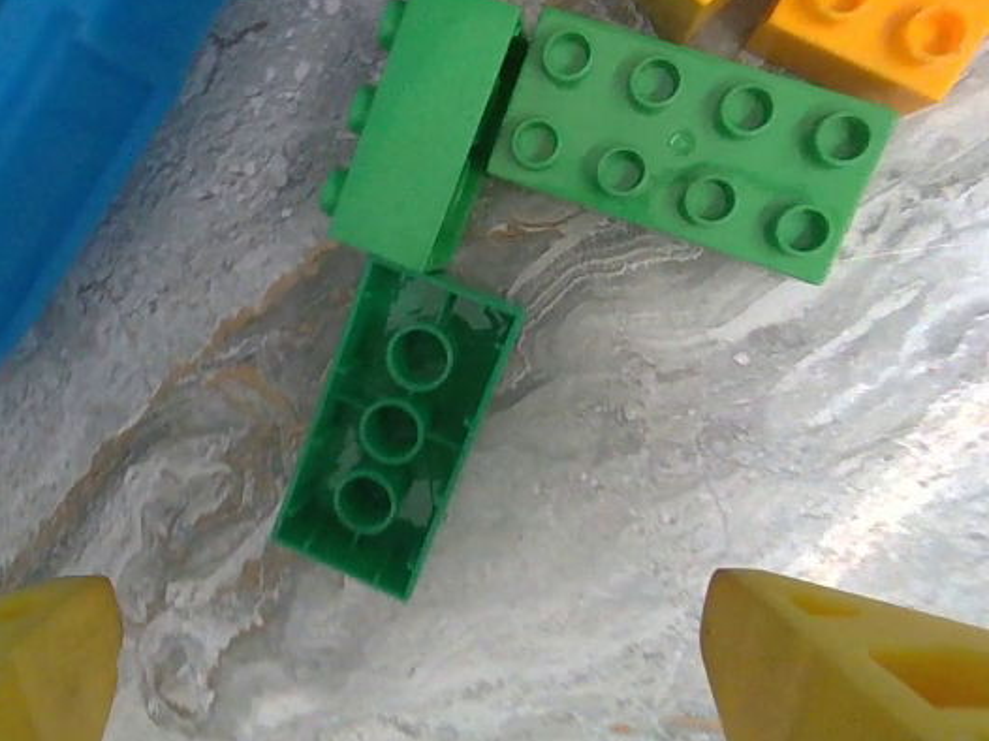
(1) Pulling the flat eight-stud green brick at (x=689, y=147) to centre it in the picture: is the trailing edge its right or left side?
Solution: right
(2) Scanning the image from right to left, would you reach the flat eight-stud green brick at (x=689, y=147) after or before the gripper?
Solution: before
